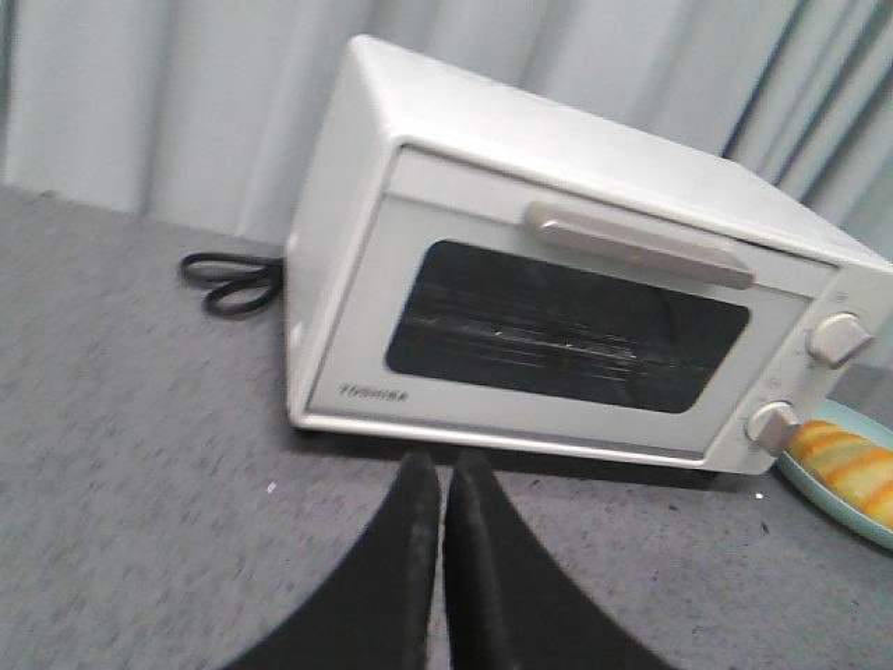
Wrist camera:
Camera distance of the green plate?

678 millimetres

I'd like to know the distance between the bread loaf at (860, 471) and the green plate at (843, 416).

137 millimetres

